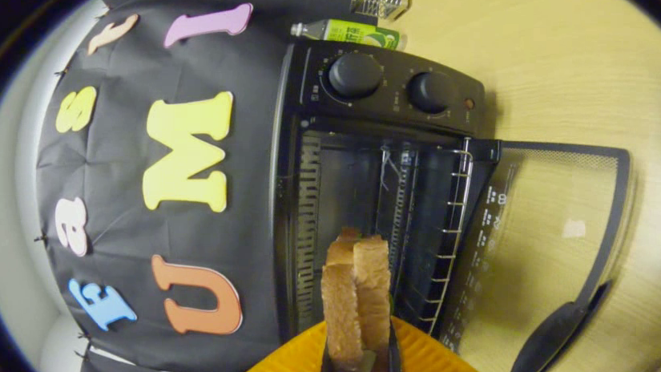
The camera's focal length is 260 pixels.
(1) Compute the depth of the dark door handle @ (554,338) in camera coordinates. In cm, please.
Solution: 7.8 cm
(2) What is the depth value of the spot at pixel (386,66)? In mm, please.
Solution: 169 mm
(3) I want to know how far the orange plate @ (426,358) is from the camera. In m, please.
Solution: 0.076 m
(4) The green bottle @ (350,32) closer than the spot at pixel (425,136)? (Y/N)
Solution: N
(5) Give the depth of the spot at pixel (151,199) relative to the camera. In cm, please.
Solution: 59.9 cm
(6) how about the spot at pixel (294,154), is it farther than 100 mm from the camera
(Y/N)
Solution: Y
